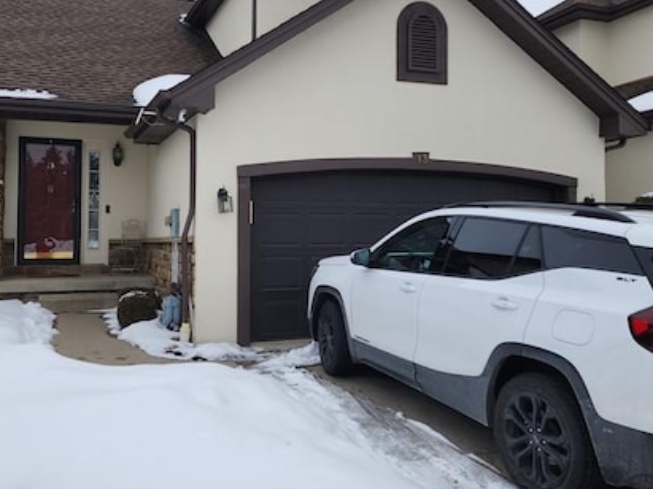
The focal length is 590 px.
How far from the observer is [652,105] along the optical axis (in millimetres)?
11639

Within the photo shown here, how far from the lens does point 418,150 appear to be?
8.40 meters

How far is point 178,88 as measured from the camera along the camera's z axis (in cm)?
682

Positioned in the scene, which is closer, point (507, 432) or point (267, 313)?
point (507, 432)

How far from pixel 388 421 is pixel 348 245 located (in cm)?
341

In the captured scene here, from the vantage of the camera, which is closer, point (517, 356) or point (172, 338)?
point (517, 356)

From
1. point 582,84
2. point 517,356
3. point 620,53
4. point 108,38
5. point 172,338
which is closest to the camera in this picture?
point 517,356

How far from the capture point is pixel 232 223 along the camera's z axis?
294 inches

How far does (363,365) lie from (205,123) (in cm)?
349

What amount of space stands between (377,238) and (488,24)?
3.67 metres

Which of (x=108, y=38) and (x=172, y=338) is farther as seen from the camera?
(x=108, y=38)

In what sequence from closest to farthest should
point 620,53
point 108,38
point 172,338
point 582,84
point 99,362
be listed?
point 99,362 < point 172,338 < point 582,84 < point 108,38 < point 620,53

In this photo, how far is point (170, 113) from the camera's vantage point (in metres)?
7.10

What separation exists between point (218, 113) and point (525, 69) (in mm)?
4825

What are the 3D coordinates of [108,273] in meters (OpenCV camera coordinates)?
(-3.97, 0.53, 10.61)

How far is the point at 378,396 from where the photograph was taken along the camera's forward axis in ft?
18.8

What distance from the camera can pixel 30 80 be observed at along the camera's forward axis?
900cm

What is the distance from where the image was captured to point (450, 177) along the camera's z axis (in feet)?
28.9

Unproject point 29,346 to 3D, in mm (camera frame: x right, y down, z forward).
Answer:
(-3063, 1052, 5997)

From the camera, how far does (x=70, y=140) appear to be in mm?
10504

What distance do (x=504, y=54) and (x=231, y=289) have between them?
5.38 metres

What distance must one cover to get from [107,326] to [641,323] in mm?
7094

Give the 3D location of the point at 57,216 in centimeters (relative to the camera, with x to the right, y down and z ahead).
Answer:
(-489, -51, 1050)
